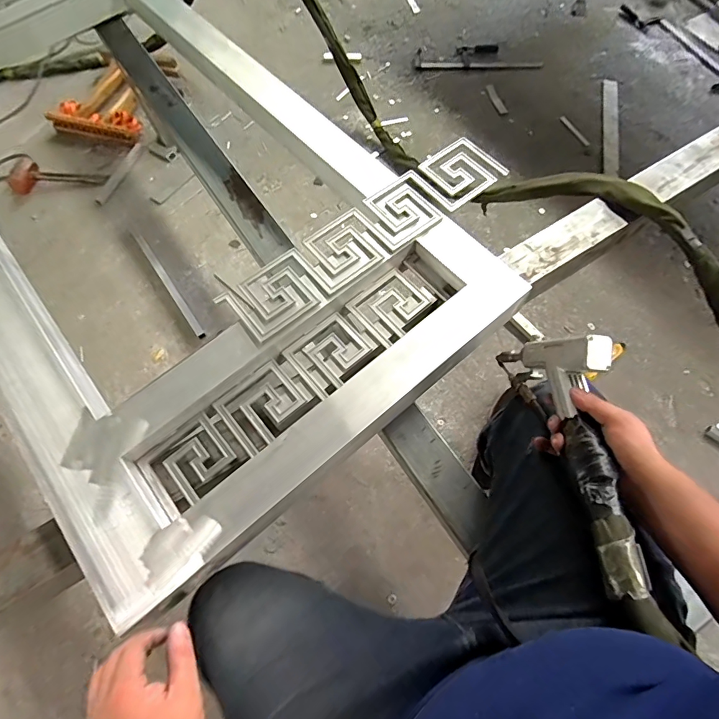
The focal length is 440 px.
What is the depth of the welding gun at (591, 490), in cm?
50.7
